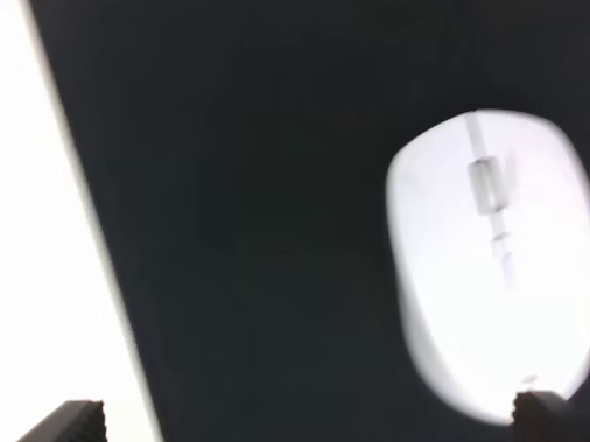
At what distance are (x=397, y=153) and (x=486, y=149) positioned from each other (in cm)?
3.0

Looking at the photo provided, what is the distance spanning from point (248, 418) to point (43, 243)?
3.62 inches

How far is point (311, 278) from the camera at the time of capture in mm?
239

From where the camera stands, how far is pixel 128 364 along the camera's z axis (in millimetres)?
241

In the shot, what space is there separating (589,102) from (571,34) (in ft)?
0.07

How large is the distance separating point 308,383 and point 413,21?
4.92 inches

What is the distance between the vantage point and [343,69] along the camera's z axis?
231 millimetres

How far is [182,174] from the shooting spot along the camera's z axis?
23.4 cm

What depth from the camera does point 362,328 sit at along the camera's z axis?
0.790 ft

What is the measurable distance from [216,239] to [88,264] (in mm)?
43

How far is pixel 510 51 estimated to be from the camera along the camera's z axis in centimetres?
23.2

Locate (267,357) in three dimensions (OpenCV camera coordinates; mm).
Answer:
(-9, 47, 243)

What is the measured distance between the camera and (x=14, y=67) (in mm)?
225

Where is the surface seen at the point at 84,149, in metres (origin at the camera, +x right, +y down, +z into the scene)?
(-0.069, -0.023, 0.232)

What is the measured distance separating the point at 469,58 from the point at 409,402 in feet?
0.39

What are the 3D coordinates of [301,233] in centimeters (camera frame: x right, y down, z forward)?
(0.2, 0.4, 23.7)

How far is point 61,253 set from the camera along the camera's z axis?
23.5cm

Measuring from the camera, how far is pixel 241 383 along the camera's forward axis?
244mm
